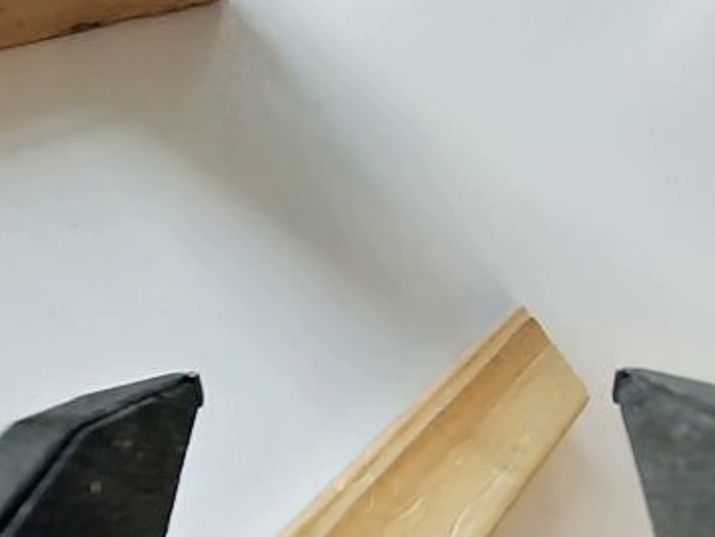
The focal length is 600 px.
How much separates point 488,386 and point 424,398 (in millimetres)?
18

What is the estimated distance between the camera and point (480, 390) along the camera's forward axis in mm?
143

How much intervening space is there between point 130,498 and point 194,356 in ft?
0.22

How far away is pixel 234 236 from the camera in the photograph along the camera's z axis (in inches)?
6.54

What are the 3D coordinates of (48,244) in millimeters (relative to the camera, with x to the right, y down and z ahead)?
(-68, -4, 147)

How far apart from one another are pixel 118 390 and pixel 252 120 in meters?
0.12

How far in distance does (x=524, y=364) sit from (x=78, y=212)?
0.371 feet

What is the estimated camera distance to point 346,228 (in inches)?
7.17

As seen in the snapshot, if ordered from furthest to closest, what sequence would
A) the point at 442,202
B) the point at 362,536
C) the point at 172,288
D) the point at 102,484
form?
the point at 442,202
the point at 172,288
the point at 362,536
the point at 102,484

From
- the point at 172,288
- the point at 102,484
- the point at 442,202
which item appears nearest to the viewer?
the point at 102,484

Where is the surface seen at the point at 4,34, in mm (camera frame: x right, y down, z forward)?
(-82, -54, 163)

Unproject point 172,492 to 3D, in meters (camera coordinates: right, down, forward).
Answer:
(-0.027, 0.033, 0.090)

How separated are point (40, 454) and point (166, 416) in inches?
0.90

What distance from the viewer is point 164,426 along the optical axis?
3.49 inches

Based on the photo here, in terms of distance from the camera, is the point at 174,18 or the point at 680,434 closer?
the point at 680,434

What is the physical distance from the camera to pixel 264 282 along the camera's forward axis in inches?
6.40

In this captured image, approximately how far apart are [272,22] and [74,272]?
10.8 cm

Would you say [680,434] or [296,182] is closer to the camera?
[680,434]

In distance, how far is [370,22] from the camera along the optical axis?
231 mm

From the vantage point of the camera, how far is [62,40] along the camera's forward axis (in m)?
0.17

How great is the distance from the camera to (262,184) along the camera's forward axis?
0.583ft

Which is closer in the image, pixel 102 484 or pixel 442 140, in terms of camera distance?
pixel 102 484

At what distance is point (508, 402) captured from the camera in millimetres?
144
